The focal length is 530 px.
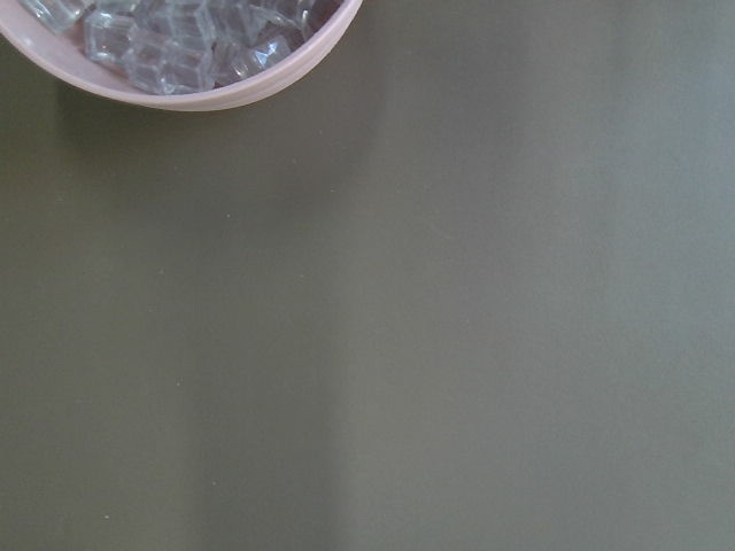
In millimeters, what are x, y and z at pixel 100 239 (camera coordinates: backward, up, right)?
(-327, 21, -165)

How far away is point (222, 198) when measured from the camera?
1.062 feet

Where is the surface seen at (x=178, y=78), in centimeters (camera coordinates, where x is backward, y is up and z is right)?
(-27.9, 10.3, -10.0)

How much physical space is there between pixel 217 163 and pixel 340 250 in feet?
0.302

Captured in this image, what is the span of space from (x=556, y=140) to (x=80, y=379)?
0.324 m

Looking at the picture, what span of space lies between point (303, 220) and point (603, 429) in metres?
0.219

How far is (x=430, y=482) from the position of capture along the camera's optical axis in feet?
1.052

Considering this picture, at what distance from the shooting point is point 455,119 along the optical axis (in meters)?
0.318

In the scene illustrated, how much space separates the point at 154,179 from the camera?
0.325 metres

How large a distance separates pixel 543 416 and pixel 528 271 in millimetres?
87

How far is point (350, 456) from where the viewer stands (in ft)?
1.058

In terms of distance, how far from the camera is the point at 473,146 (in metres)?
0.318

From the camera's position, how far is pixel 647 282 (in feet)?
1.033

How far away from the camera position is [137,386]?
327 mm

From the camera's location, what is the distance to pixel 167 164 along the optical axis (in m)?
0.325

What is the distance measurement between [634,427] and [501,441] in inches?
3.12

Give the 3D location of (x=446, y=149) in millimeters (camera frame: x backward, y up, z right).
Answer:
(-319, 74, 46)

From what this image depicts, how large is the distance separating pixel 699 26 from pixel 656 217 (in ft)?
0.380
